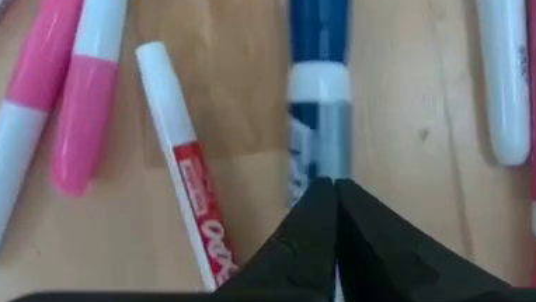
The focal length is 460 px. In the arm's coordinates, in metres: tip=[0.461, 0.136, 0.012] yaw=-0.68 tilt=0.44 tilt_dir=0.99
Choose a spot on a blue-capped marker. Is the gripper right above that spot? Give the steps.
Blue-capped marker: at (316, 83)
Spot straight below the gripper: (330, 186)
Offset right in the picture ≈ -0.004 m
Offset up in the picture ≈ 0.027 m
Picture right, in the arm's axes = (cos(yaw), sin(yaw)) = (cos(-0.68), sin(-0.68)) = (0.778, -0.629)
Picture up, in the arm's axes = (-sin(yaw), cos(yaw)) = (0.629, 0.778)
Move = offset right × picture right + offset up × picture up = -0.004 × (0.778, -0.629) + 0.027 × (0.629, 0.778) = (0.014, 0.024) m
Goal = tip + move = (0.461, 0.136) + (0.014, 0.024) = (0.475, 0.160) m
Distance to move = √(0.014² + 0.024²) = 0.028 m
Lined up (within 0.02 m)? 0.028 ≥ 0.02, so no
